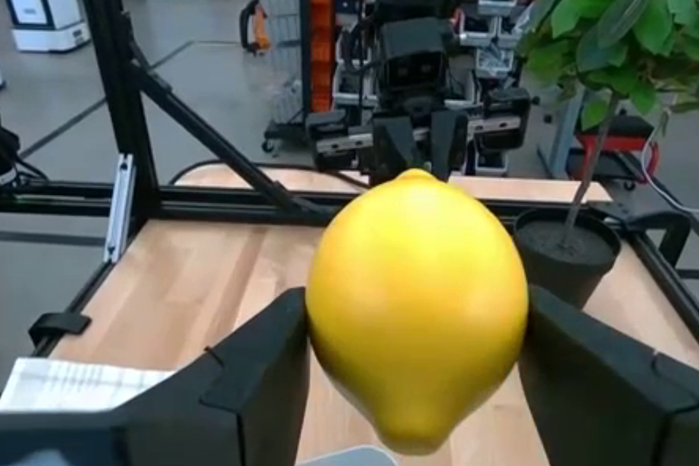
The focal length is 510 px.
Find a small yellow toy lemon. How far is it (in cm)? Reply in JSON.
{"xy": [417, 290], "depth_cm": 8.1}
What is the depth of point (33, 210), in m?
0.79
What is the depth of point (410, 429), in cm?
8.2
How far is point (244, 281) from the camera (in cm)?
65.7
